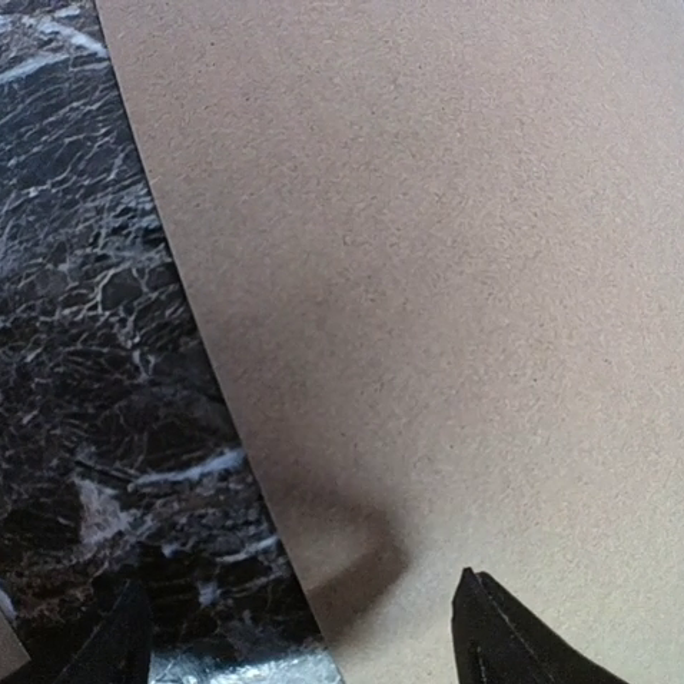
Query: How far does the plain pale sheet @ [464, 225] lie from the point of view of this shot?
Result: Roughly 11.8 centimeters
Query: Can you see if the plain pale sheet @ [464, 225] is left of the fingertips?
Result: No
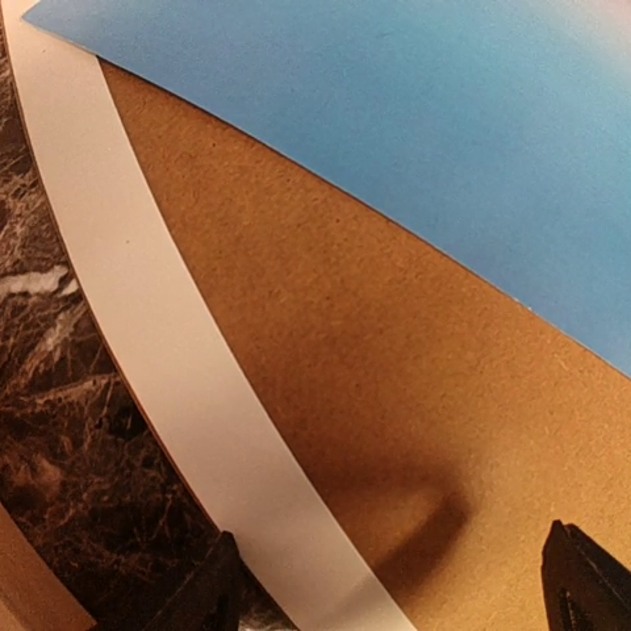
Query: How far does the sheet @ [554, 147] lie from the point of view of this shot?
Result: Roughly 13.9 centimeters
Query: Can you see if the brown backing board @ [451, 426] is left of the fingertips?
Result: No
